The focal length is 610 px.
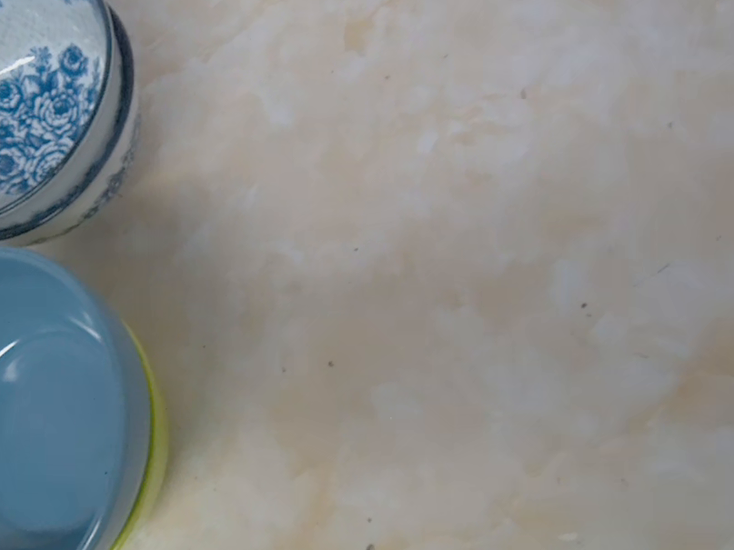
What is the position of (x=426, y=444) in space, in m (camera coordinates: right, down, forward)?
(0.020, 0.060, 0.239)

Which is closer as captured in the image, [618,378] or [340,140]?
[618,378]

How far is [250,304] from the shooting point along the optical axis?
0.847ft

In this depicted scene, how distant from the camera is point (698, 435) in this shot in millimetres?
235

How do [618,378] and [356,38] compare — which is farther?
[356,38]

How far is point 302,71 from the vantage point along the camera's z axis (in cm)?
28.8

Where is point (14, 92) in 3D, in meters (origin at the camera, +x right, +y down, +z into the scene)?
(-0.172, -0.083, 0.272)

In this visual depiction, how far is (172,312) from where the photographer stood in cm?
25.9

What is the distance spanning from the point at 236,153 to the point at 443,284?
10.9 centimetres

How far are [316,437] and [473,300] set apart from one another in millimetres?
80

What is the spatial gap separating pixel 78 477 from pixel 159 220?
110mm

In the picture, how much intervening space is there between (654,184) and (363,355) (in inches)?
5.11

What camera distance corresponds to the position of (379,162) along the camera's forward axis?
27.2 centimetres

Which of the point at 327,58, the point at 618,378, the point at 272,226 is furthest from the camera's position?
the point at 327,58

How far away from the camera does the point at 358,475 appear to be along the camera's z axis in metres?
0.24

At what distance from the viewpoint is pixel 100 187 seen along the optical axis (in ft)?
0.81

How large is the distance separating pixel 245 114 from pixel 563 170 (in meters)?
0.14

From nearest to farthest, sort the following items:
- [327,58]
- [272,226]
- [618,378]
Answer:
[618,378] < [272,226] < [327,58]

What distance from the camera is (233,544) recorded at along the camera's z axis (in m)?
0.23

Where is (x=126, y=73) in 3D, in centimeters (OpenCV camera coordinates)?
(-10.2, -7.9, 24.5)

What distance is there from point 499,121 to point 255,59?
11.7 cm

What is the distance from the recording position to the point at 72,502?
222 mm

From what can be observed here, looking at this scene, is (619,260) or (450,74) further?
(450,74)
